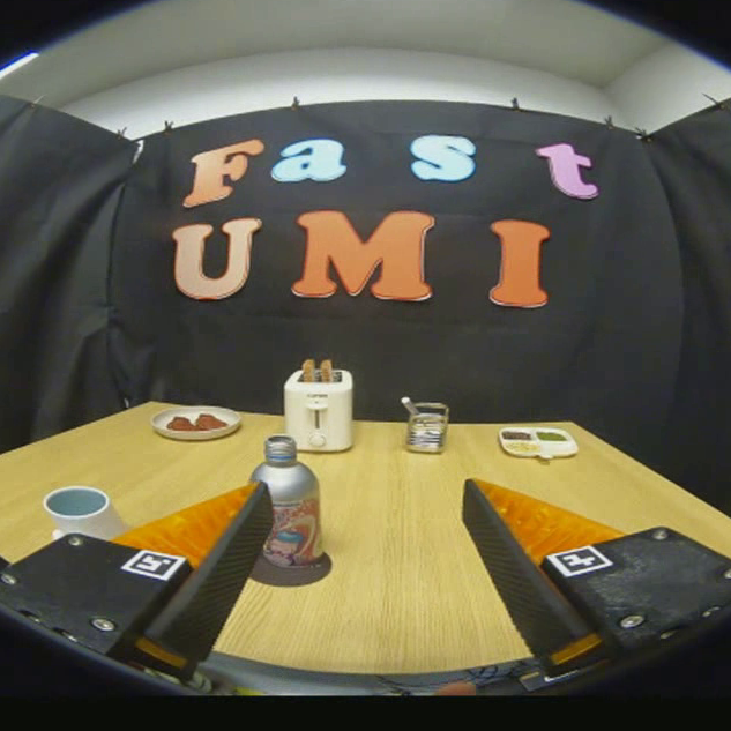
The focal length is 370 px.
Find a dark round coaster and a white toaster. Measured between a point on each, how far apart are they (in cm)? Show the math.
Dark round coaster: pixel (291, 575), depth ≈ 33.0 cm
White toaster: pixel (319, 409), depth ≈ 74.0 cm
Offset in the image plane ≈ 14.6 cm
Depth offset = 74.0 - 33.0 = 41.0 cm
Straight-line distance = √(offset in the image plane² + depth offset²) = √(14.6² + 41.0²) = 43.5 cm
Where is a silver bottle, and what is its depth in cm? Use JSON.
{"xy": [289, 505], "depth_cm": 33.1}
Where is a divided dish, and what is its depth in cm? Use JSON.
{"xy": [538, 441], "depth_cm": 76.5}
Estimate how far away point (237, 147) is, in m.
1.044
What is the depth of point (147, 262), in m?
1.099
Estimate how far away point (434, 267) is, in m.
0.963
